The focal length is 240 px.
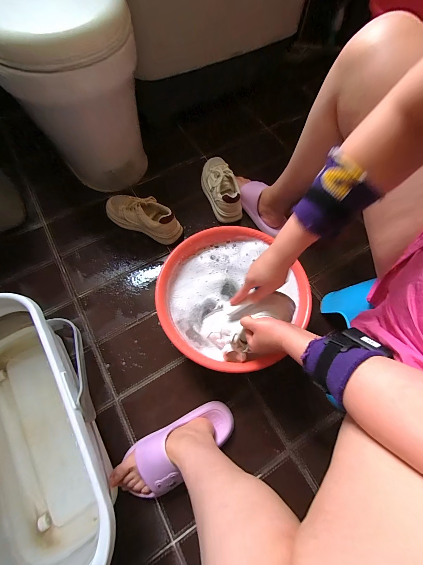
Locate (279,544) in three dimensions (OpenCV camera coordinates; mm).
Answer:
(63, 240, 223)

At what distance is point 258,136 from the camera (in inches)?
36.53

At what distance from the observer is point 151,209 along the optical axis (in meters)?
0.726

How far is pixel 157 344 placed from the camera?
25.14 inches

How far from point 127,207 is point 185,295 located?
1.061ft

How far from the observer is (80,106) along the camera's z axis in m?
0.549

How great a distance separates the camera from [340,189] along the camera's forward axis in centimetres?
31.0

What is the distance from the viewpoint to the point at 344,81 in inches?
15.26

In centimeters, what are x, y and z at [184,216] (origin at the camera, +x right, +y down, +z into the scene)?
(-10.8, -26.4, 96.9)

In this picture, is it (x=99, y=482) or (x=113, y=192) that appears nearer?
(x=99, y=482)

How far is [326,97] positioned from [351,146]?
0.207 metres

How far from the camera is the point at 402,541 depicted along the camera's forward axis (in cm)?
18.7

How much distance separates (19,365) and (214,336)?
48.8 cm

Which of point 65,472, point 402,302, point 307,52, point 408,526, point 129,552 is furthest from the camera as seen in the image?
point 307,52

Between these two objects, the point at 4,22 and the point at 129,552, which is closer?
the point at 129,552

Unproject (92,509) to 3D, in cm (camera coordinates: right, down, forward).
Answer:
(-23.9, 45.4, 48.8)

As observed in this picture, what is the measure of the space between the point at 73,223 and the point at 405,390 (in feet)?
3.057

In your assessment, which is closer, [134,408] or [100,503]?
[100,503]

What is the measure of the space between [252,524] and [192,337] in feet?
1.163

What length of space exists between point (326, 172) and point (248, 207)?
0.466m

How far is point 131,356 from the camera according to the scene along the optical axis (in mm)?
627

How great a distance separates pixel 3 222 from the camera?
76.2 cm

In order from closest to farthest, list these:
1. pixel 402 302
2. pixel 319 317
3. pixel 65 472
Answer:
pixel 402 302, pixel 65 472, pixel 319 317
